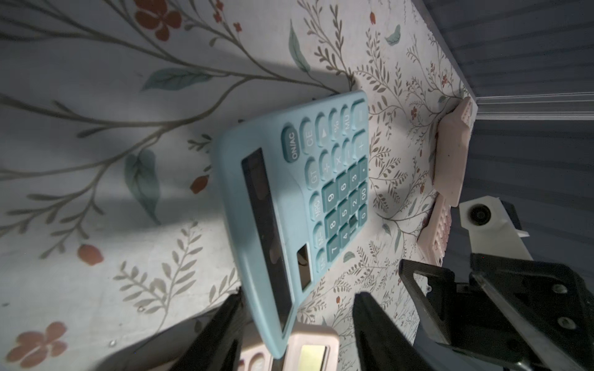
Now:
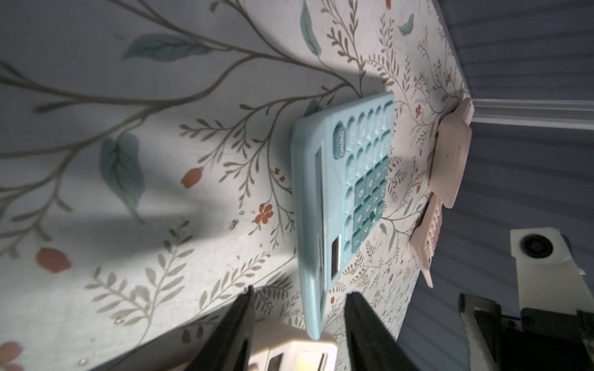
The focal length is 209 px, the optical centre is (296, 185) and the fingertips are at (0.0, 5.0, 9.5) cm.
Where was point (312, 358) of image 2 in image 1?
[316, 350]
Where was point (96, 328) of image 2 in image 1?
[123, 314]
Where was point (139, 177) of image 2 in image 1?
[156, 185]
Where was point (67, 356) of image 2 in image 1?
[100, 338]
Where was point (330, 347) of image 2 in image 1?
[332, 340]
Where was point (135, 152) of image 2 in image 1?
[152, 165]
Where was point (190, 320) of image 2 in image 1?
[201, 312]
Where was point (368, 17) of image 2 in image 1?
[353, 33]
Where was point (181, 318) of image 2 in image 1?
[193, 309]
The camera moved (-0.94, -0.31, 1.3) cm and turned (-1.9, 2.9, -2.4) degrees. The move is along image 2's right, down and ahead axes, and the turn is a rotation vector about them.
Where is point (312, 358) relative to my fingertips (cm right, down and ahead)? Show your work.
Same point in image 1: (316, 350)
Lens distortion: small
Without the rotation = (316, 350) rotated by (1.9, -2.9, 2.4) degrees = (298, 339)
Shift in y = 339 - 358 = -19 px
Pixels from centre = 339 - 185 = 154 px
Depth = (focal length * move down - pixels from centre * move ahead) / shift = (209 * (-0.31) - 154 * 1.3) / (-19) = (-64.79 - 200.2) / (-19) = -264.99 / (-19) = 13.9 cm
Right of the camera: about 1.1 cm
Down from the camera: about 10.8 cm
Offset = (right, down, depth) - fingertips = (1.1, 10.8, 13.9) - (0.0, 5.0, 9.5) = (1.1, 5.8, 4.4) cm
Between the fingers? no
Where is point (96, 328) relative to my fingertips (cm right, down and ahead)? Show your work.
Same point in image 1: (123, 314)
Lens distortion: small
Without the rotation = (123, 314) rotated by (1.9, -2.9, 2.4) degrees = (103, 302)
Shift in y = 302 - 328 = -26 px
Pixels from centre = 302 - 185 = 117 px
Depth = (focal length * move down - pixels from centre * move ahead) / shift = (209 * (-0.31) - 117 * 1.3) / (-26) = (-64.79 - 152.1) / (-26) = -216.89 / (-26) = 8.3 cm
Right of the camera: about -8.0 cm
Down from the camera: about 5.4 cm
Offset = (right, down, depth) - fingertips = (-8.0, 5.4, 8.3) - (0.0, 5.0, 9.5) = (-8.0, 0.4, -1.2) cm
Between the fingers? no
